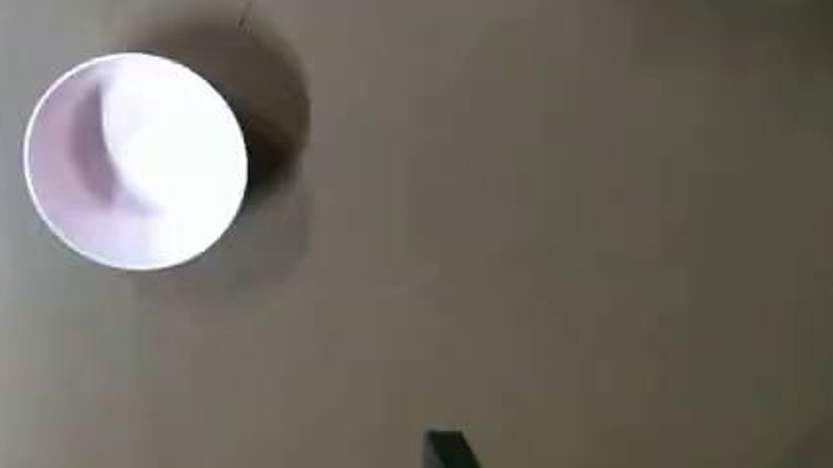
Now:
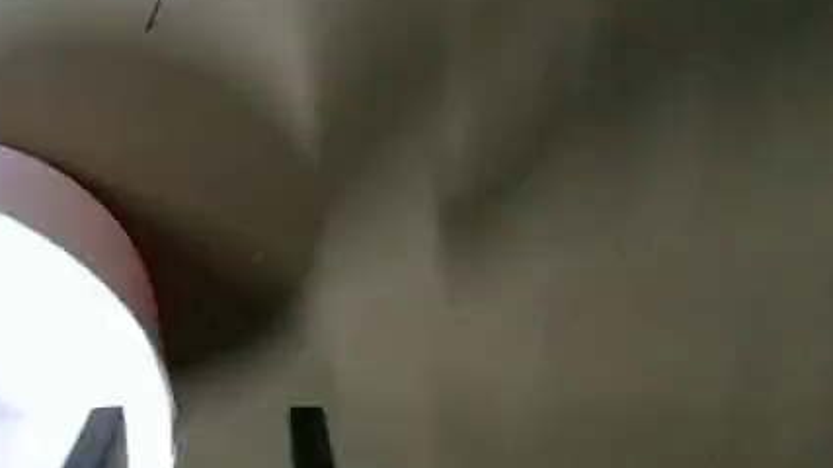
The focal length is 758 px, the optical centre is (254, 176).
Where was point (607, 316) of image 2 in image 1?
[435, 170]
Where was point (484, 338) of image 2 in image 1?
[380, 179]
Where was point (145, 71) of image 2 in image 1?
[237, 44]
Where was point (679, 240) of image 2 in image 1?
[463, 131]
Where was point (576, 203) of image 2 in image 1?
[416, 111]
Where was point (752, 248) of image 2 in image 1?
[495, 136]
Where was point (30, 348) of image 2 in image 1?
[172, 171]
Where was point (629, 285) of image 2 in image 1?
[443, 154]
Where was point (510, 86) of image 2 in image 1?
[385, 57]
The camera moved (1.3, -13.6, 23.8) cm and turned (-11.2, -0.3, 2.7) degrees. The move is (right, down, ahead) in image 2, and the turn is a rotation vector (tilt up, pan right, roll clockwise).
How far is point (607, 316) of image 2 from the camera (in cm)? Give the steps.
In image 1: (435, 170)
Lens distortion: small
Corrected for the turn = (435, 170) rotated by (11.2, 0.3, -2.7) degrees = (439, 11)
Shift in y = 11 - 316 = -305 px
Pixels from centre = 11 - 176 = -165 px
Depth = (focal length × move down - pixels from centre × move ahead) / shift = (758 × (-13.6) - (-165) × 23.8) / (-305) = (-10308.8 - (-3927)) / (-305) = -6381.8 / (-305) = 20.9 cm
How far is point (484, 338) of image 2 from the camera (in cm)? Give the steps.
In image 1: (380, 179)
Lens distortion: small
Corrected for the turn = (380, 179) rotated by (11.2, 0.3, -2.7) degrees = (383, 23)
Shift in y = 23 - 338 = -315 px
Pixels from centre = 23 - 176 = -153 px
Depth = (focal length × move down - pixels from centre × move ahead) / shift = (758 × (-13.6) - (-153) × 23.8) / (-315) = (-10308.8 - (-3641.4)) / (-315) = -6667.4 / (-315) = 21.2 cm
